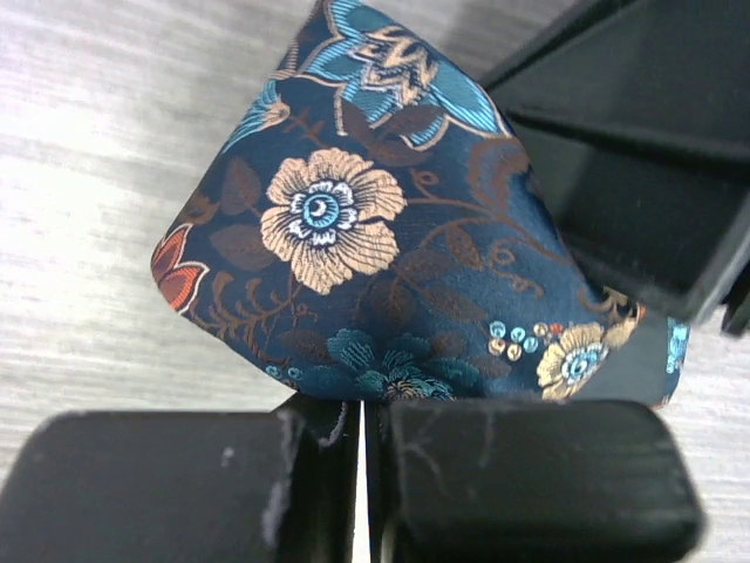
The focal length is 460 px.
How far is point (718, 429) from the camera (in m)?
0.203
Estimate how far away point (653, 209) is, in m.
0.071
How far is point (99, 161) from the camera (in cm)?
12.0
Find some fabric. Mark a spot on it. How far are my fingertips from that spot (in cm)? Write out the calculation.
Where the fingertips would meet: pixel (365, 340), depth ~ 14.9 cm
Fabric: pixel (366, 243), depth ~ 7.9 cm
Ahead = object depth - fingertip depth = 7.9 - 14.9 = -7.0 cm
Right of the fingertips ~ 0.2 cm
Down from the fingertips ~ -2.5 cm
Total distance = sqrt(ahead**2 + right**2 + down**2) = sqrt((-7.0)**2 + 0.2**2 + (-2.5)**2) = 7.4 cm
